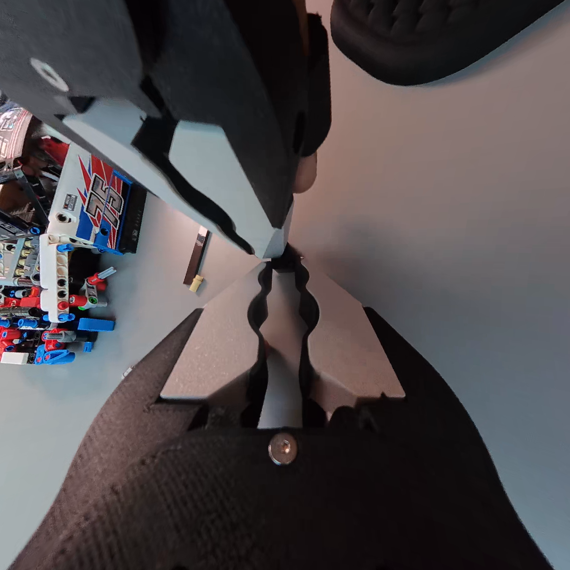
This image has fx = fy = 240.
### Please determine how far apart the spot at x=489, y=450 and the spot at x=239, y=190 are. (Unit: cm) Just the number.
15.0

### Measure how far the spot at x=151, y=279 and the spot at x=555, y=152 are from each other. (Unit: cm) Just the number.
26.4

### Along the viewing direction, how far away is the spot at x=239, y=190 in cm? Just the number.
7.1

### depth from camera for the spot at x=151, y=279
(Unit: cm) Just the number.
18.9

